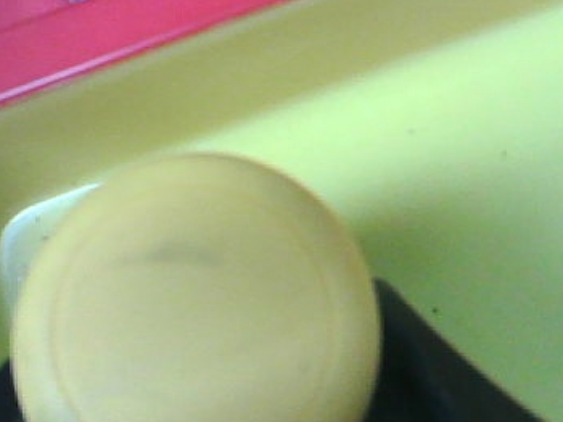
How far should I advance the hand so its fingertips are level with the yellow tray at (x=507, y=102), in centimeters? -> Roughly 6.1 cm.
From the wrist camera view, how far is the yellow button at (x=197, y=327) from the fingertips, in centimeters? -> 4.2 cm from the fingertips.
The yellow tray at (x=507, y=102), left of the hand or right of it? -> Right.
